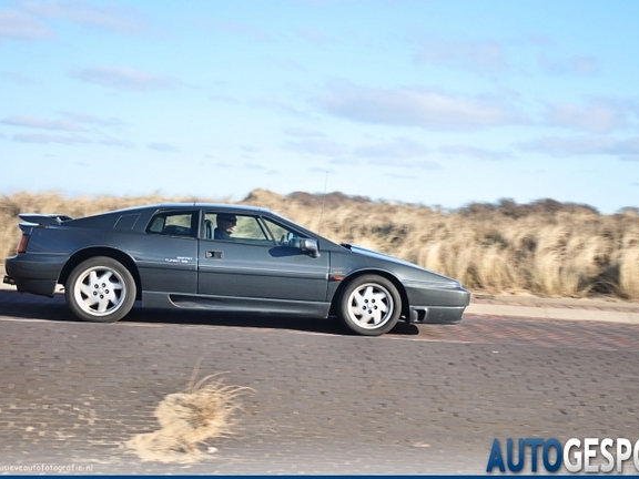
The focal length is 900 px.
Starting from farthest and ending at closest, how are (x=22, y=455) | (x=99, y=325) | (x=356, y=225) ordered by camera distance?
(x=356, y=225) → (x=99, y=325) → (x=22, y=455)

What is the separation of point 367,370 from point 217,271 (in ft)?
7.73

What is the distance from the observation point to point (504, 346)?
29.6 ft

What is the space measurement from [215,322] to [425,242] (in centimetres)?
934

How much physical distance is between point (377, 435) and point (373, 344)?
2.26 metres

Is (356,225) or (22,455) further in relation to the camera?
(356,225)

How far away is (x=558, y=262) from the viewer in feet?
52.6

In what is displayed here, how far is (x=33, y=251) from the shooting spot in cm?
940

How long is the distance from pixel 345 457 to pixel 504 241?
44.2 ft

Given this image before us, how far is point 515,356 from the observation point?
28.1 feet

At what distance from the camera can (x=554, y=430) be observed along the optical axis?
692 cm

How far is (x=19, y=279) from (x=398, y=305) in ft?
13.1

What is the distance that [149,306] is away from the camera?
31.0 ft

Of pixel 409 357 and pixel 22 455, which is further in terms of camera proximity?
pixel 409 357

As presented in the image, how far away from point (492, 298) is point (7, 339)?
26.4 feet

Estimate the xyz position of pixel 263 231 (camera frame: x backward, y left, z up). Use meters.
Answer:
(-9.71, 0.61, 0.09)

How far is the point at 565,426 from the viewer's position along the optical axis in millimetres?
7002

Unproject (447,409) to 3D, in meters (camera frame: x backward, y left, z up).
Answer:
(-7.13, -1.02, -1.35)

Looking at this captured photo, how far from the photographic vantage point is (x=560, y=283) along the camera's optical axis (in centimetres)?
1545

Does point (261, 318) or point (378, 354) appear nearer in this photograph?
point (378, 354)

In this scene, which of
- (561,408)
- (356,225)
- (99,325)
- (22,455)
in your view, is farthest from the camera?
(356,225)

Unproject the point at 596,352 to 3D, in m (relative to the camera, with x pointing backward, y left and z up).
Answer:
(-9.10, -2.81, -1.14)

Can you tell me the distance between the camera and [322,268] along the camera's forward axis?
9.50m
